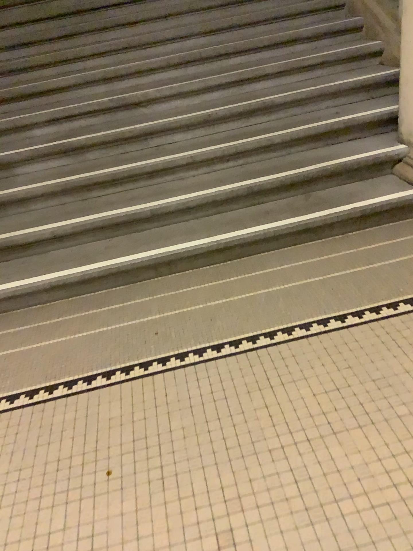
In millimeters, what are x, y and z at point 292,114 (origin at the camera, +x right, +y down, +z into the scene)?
(599, -1070, 3148)

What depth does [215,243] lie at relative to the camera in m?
2.55

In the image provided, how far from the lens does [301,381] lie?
1725 millimetres

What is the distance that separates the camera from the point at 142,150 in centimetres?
307

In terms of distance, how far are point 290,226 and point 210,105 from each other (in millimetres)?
1222

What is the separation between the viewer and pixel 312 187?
2801 mm

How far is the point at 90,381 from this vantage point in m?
1.91

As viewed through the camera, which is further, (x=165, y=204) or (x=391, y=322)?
(x=165, y=204)

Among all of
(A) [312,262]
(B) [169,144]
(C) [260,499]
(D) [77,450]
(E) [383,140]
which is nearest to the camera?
(C) [260,499]

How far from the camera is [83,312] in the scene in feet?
7.89

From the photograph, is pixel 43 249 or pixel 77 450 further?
pixel 43 249

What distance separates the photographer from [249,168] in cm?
289

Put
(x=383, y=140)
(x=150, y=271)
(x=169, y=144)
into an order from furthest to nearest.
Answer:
(x=169, y=144)
(x=383, y=140)
(x=150, y=271)

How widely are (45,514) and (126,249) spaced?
146 cm

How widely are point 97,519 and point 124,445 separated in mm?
261

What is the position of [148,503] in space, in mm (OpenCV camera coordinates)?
(-174, 714, 1395)

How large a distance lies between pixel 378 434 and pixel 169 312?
1.14 metres

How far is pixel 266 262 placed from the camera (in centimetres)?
252

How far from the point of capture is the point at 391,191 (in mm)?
2664

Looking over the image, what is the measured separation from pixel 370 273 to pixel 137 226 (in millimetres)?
1342

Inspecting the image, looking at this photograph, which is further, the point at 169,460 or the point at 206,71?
the point at 206,71

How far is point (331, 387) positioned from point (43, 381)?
1196mm

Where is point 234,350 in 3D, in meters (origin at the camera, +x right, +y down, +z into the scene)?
(0.12, 0.34, 1.94)
